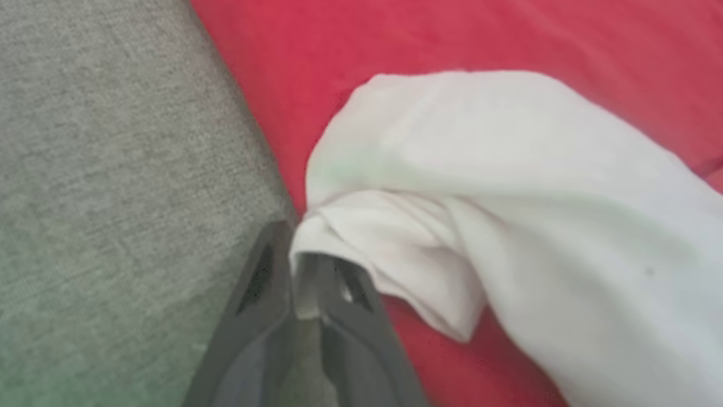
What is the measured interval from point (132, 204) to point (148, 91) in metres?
0.030

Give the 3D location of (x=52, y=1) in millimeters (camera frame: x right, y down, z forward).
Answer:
(-78, -51, 118)

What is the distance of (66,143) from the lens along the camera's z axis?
0.102 m

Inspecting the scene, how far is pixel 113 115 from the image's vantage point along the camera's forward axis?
10.9 centimetres

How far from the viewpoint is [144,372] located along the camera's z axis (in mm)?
90

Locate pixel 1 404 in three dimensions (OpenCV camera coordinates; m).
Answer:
(-0.058, 0.033, 0.080)

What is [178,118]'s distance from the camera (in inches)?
4.53

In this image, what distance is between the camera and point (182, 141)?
113 mm

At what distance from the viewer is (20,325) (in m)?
0.085

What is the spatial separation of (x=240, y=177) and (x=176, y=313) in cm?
3.3

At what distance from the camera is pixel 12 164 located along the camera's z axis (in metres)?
0.096

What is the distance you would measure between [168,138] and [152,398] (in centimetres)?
5.4

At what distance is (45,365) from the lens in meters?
0.085

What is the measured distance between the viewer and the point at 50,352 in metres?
0.086

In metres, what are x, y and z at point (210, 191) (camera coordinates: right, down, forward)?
(-0.033, -0.003, 0.110)

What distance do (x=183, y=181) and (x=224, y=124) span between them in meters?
0.019
